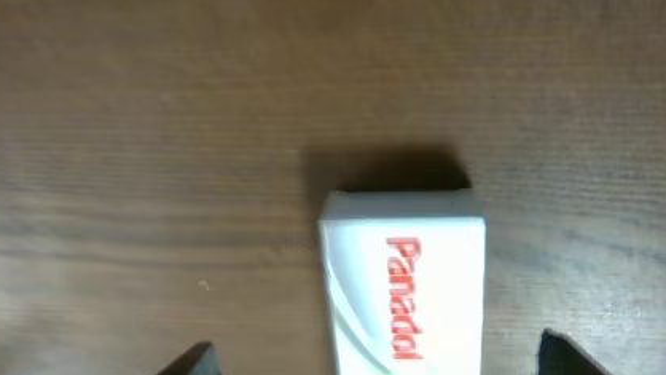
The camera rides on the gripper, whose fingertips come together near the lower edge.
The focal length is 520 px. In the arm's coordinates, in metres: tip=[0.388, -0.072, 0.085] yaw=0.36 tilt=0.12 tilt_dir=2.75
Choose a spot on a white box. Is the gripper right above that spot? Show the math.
White box: at (402, 238)
Going straight down, the gripper lands at: (377, 214)
Gap right in the image ≈ 0.007 m
Gap up in the image ≈ -0.007 m
Image right, in the arm's axes = (cos(yaw), sin(yaw)) = (cos(0.36), sin(0.36)) = (0.936, 0.352)
Image up, in the arm's axes = (-sin(yaw), cos(yaw)) = (-0.352, 0.936)
Move = gap right × image right + gap up × image up = 0.007 × (0.936, 0.352) + (-0.007) × (-0.352, 0.936) = (0.009, -0.004) m
New position = tip + move = (0.388, -0.072) + (0.009, -0.004) = (0.397, -0.076) m
Distance to move = √(0.009² + (-0.004)²) = 0.010 m
Lined up (within 0.02 m)? 0.010 < 0.02, so yes
